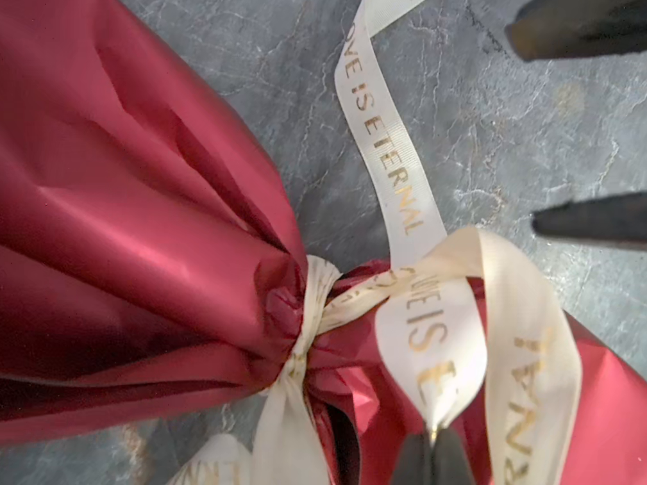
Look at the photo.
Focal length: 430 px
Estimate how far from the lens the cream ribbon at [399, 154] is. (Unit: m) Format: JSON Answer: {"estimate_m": 0.212}
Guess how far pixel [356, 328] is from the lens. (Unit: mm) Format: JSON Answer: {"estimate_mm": 153}
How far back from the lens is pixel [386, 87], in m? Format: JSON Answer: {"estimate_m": 0.216}
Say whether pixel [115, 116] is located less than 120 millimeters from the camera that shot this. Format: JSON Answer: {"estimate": false}
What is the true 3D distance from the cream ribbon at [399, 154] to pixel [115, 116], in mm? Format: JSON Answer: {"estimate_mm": 117}
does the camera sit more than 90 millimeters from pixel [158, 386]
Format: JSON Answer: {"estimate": true}
